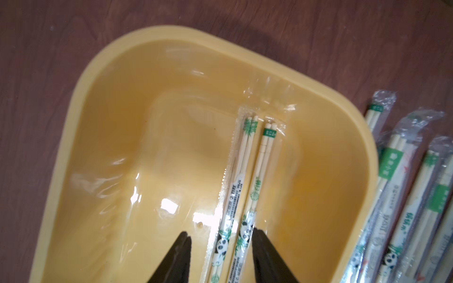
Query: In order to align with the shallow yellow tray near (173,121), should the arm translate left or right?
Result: Left
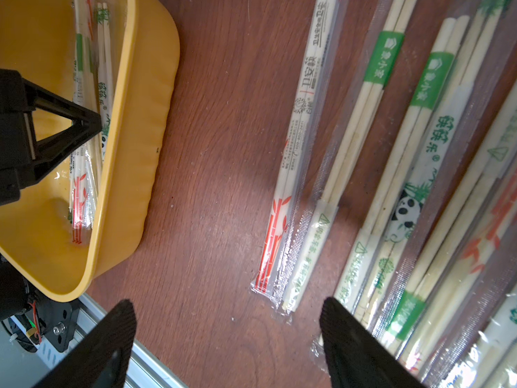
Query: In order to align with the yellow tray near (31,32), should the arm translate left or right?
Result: Left
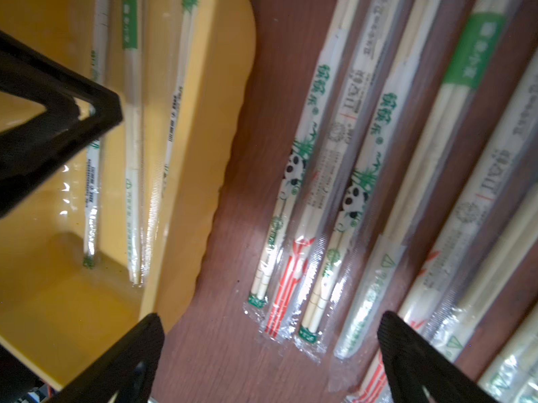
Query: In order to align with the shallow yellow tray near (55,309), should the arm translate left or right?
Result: Left
